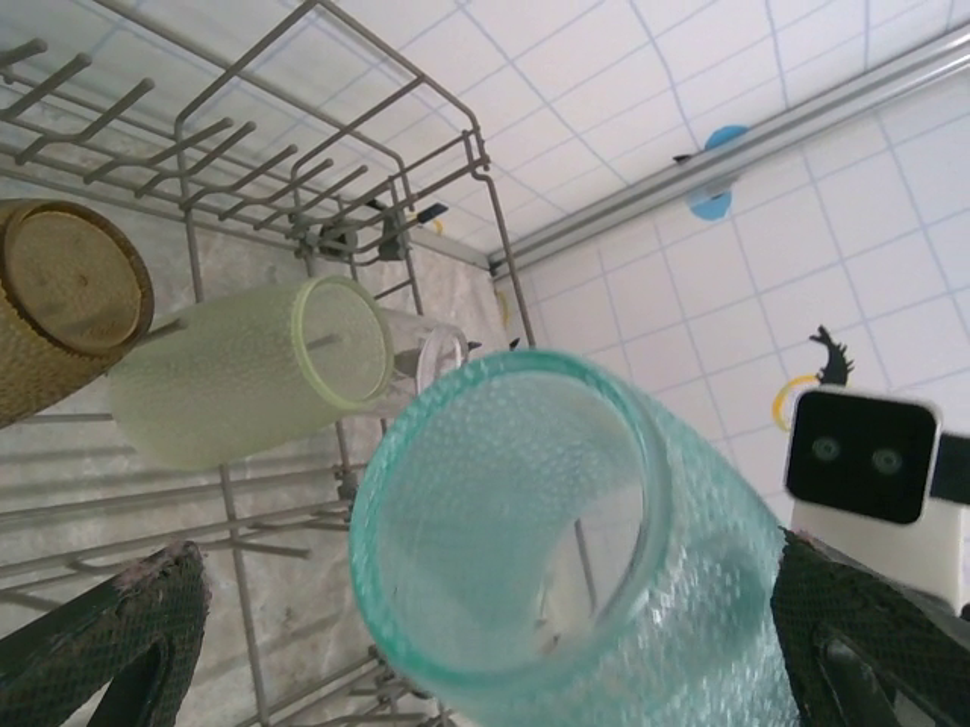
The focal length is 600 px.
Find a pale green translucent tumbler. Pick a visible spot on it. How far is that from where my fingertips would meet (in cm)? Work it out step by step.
Where the fingertips would meet: at (491, 570), depth: about 9.6 cm
Pale green translucent tumbler: at (261, 367), depth: about 23.1 cm
Ahead = object depth - fingertip depth = 23.1 - 9.6 = 13.5 cm
Right of the fingertips: about -8.8 cm
Down from the fingertips: about -3.3 cm
Distance = sqrt(ahead^2 + right^2 + down^2) = sqrt(13.5^2 + (-8.8)^2 + (-3.3)^2) = 16.4 cm
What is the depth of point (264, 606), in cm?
34.8
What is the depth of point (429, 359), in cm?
33.9
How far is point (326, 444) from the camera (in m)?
0.427
